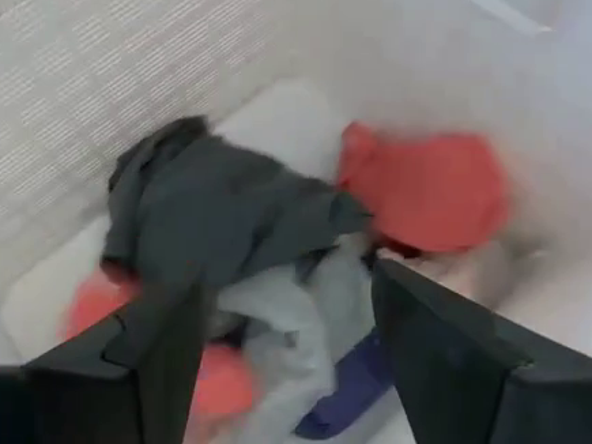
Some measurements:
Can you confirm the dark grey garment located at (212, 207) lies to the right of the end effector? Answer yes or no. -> No.
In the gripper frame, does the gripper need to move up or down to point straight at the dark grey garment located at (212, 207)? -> Down.
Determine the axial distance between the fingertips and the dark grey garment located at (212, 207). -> 15.7 cm.
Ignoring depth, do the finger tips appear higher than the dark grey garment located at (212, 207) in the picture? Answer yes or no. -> No.
